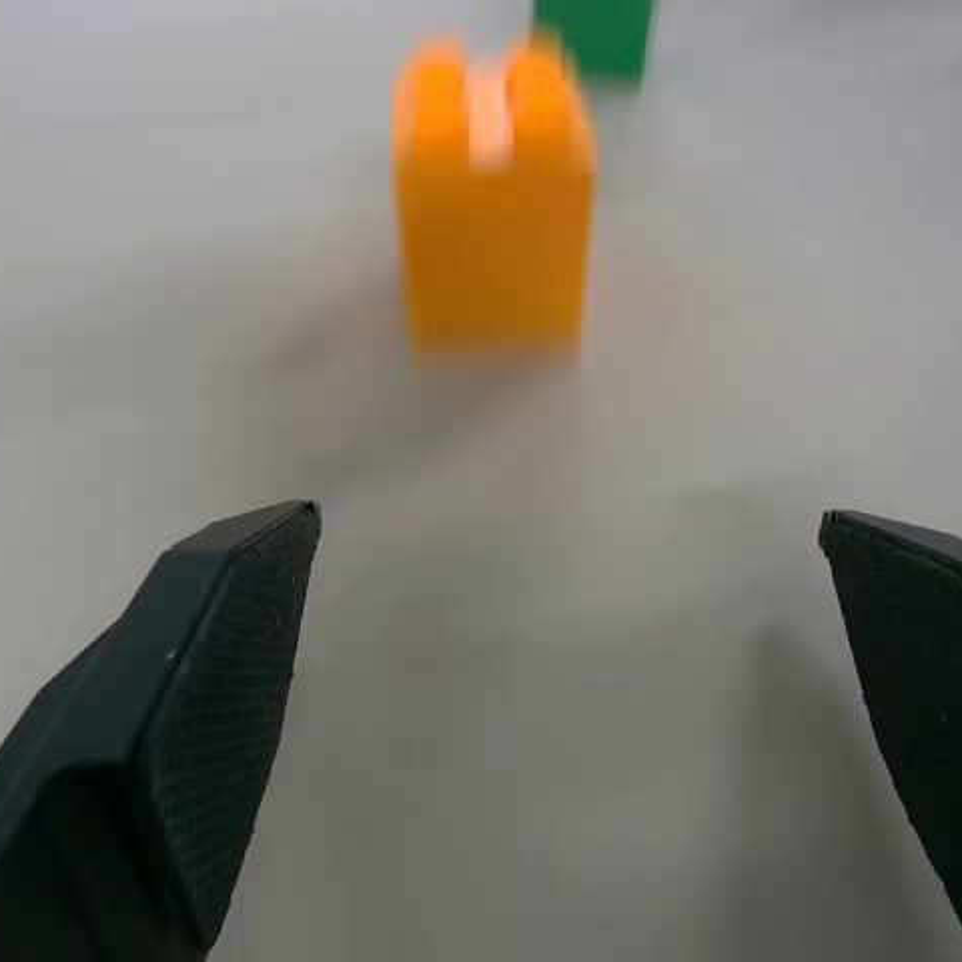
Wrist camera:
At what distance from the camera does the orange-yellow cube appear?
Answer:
127 mm
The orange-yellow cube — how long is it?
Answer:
49 mm
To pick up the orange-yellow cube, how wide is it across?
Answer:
32 mm
